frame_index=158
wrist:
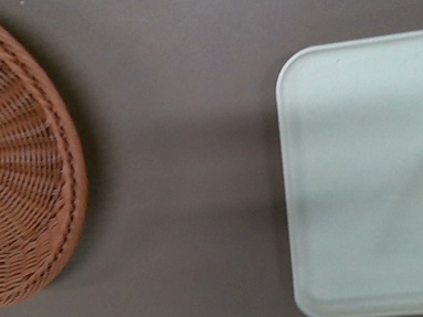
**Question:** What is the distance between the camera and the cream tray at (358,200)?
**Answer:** 397 mm.

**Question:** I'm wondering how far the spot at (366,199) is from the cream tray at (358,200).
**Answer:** 7 mm.

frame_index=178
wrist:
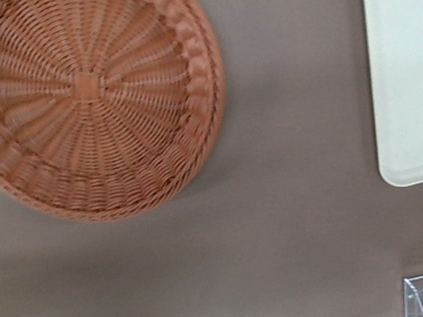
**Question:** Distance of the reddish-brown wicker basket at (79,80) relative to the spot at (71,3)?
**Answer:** 76 mm.

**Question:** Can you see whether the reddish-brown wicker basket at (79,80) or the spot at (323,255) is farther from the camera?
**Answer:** The spot at (323,255).

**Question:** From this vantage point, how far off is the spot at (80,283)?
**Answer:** 576 mm.

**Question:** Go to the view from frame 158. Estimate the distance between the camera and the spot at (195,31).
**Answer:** 373 mm.

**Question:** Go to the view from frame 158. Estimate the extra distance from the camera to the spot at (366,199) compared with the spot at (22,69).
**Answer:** 62 mm.

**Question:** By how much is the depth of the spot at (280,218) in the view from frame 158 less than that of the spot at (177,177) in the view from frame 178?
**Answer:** 67 mm.

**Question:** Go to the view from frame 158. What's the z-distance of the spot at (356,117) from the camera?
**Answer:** 379 mm.

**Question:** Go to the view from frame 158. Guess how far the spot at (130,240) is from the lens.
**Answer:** 429 mm.

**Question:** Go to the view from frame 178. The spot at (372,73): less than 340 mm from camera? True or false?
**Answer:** False.

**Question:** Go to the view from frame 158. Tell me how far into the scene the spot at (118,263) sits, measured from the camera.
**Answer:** 437 mm.

